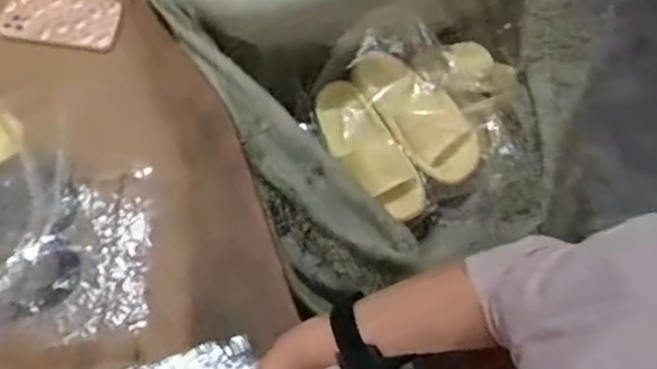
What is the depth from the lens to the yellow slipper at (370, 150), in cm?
100.9
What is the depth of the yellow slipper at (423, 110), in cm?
101.2
